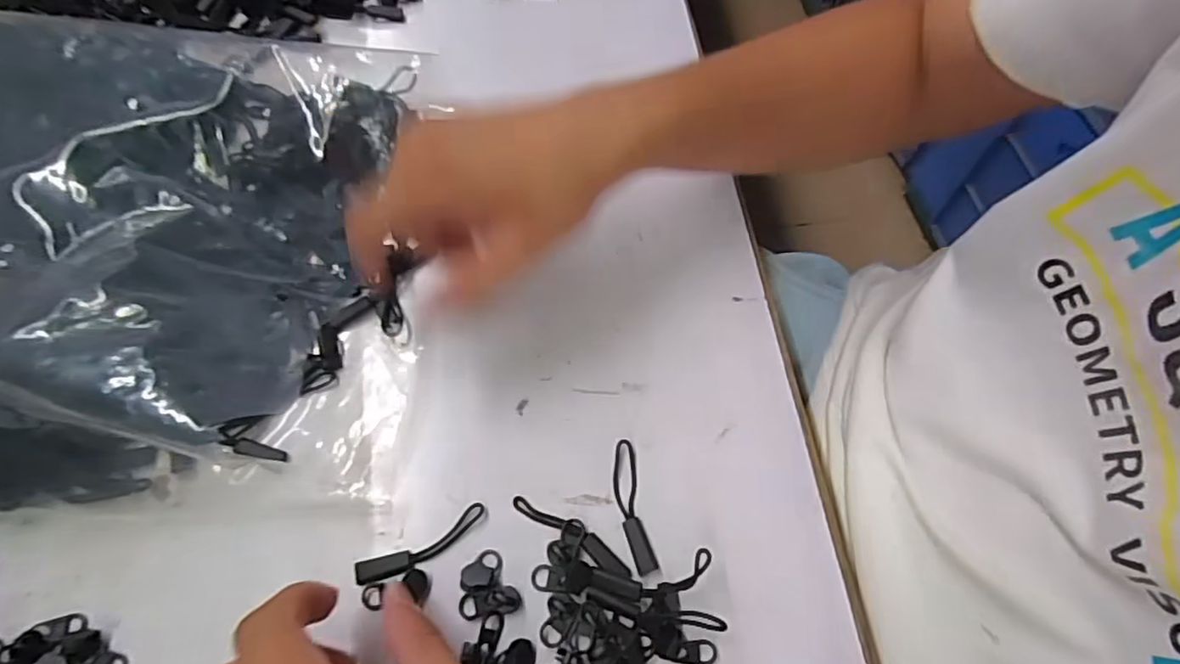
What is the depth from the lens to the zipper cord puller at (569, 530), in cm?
26.8
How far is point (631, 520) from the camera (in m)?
0.273
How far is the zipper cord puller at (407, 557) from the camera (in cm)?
26.5
